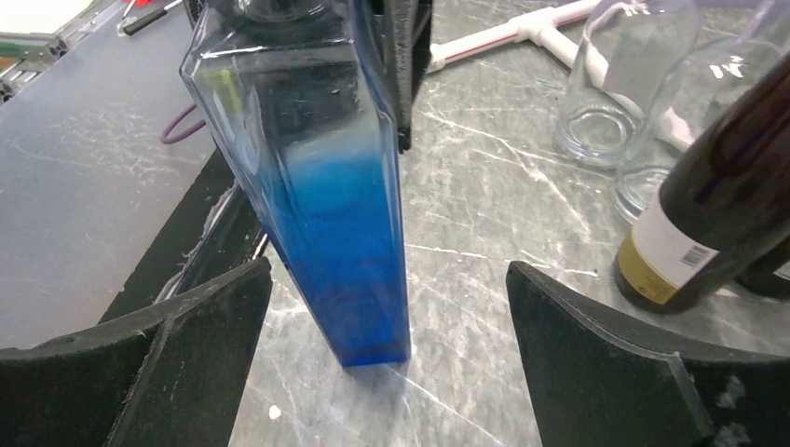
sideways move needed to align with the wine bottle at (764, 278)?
Right by 11.7 in.
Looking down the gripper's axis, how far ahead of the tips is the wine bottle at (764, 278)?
3.6 in.
